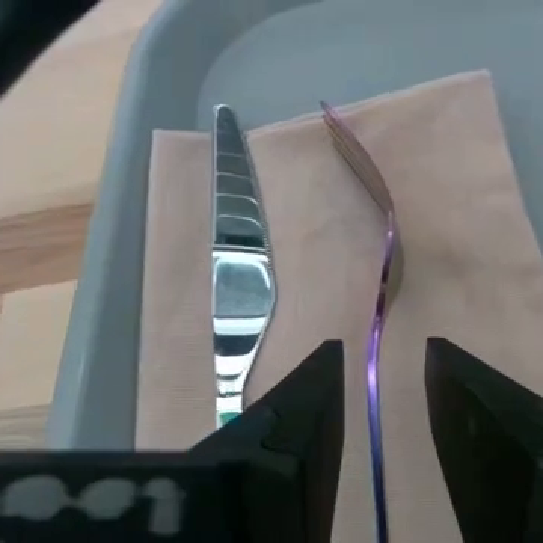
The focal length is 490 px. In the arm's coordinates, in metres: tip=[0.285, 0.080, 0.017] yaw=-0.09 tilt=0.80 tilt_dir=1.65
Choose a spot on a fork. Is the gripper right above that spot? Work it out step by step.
Fork: pixel (373, 368)
Going straight down, the gripper lands at: (397, 384)
Error right in the picture ≈ -0.006 m
Error up in the picture ≈ 0.004 m
Picture right, in the arm's axes = (cos(yaw), sin(yaw)) = (cos(-0.09), sin(-0.09)) = (0.996, -0.090)
Picture up, in the arm's axes = (-sin(yaw), cos(yaw)) = (0.090, 0.996)
Move = error right × picture right + error up × picture up = -0.006 × (0.996, -0.090) + 0.004 × (0.090, 0.996) = (-0.006, 0.005) m
Target = tip + move = (0.285, 0.080) + (-0.006, 0.005) = (0.279, 0.085) m
Length of the move = √((-0.006)² + 0.005²) = 0.008 m
Lined up (within 0.02 m)? 0.008 < 0.02, so yes
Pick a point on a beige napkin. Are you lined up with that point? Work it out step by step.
Beige napkin: pixel (462, 198)
Going straight down, the gripper lands at: (397, 384)
Error right in the picture ≈ 0.022 m
Error up in the picture ≈ 0.055 m
Picture right, in the arm's axes = (cos(yaw), sin(yaw)) = (cos(-0.09), sin(-0.09)) = (0.996, -0.090)
Picture up, in the arm's axes = (-sin(yaw), cos(yaw)) = (0.090, 0.996)
Move = error right × picture right + error up × picture up = 0.022 × (0.996, -0.090) + 0.055 × (0.090, 0.996) = (0.027, 0.053) m
Target = tip + move = (0.285, 0.080) + (0.027, 0.053) = (0.312, 0.133) m
Length of the move = √(0.027² + 0.053²) = 0.059 m
Lined up (within 0.02 m)? 0.059 ≥ 0.02, so no
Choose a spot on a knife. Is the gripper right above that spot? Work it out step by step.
Knife: pixel (237, 257)
Going straight down, the gripper lands at: (397, 384)
Error right in the picture ≈ -0.048 m
Error up in the picture ≈ 0.041 m
Picture right, in the arm's axes = (cos(yaw), sin(yaw)) = (cos(-0.09), sin(-0.09)) = (0.996, -0.090)
Picture up, in the arm's axes = (-sin(yaw), cos(yaw)) = (0.090, 0.996)
Move = error right × picture right + error up × picture up = -0.048 × (0.996, -0.090) + 0.041 × (0.090, 0.996) = (-0.044, 0.045) m
Target = tip + move = (0.285, 0.080) + (-0.044, 0.045) = (0.241, 0.125) m
Length of the move = √((-0.044)² + 0.045²) = 0.063 m
Lined up (within 0.02 m)? 0.063 ≥ 0.02, so no
